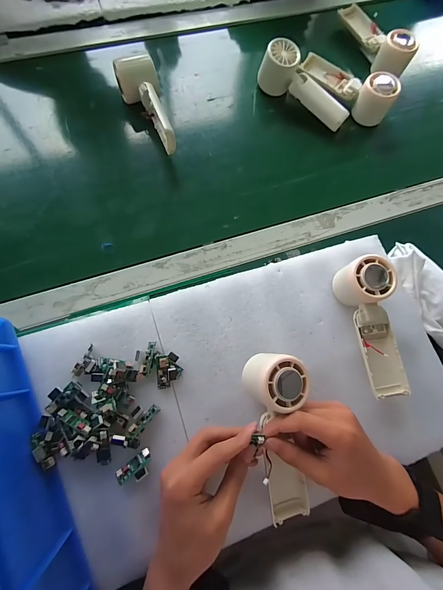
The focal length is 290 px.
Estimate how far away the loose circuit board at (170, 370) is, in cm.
32.0
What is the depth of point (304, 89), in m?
0.45
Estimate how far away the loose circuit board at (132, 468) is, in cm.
30.0
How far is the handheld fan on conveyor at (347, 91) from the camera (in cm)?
47.6
